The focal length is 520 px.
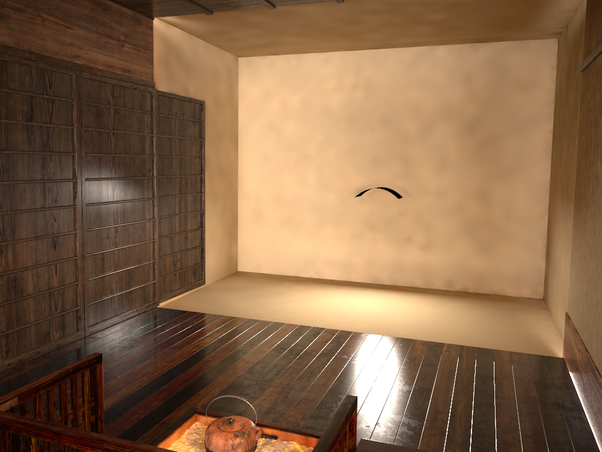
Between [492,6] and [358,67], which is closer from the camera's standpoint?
[492,6]

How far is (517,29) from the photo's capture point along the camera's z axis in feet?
16.0

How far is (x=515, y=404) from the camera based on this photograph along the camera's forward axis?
297cm

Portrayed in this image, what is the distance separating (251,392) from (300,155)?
3583 millimetres

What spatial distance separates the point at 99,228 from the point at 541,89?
4402 millimetres

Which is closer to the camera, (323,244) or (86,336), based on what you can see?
(86,336)

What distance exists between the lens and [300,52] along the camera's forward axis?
19.8 feet

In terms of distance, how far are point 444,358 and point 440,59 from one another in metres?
3.30

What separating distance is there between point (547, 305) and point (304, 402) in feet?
10.6

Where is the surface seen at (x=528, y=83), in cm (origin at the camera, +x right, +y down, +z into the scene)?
(231, -129, 531)

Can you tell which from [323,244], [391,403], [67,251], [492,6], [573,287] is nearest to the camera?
[391,403]

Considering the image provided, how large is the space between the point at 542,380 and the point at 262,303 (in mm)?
2680

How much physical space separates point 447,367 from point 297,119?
11.7 feet

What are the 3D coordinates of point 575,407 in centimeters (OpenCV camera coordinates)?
(155, 111, 294)

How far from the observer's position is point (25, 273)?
3.47 meters

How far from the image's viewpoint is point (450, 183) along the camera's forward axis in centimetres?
564

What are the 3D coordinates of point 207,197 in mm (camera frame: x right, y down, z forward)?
(-1042, -149, 5792)

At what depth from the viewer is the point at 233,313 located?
4847 millimetres

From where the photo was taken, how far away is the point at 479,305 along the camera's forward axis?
518 centimetres

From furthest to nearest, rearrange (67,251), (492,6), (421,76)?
1. (421,76)
2. (492,6)
3. (67,251)

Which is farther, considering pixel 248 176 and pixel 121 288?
pixel 248 176

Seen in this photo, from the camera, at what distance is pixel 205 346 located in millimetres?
3834

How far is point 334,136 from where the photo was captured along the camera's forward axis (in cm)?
603
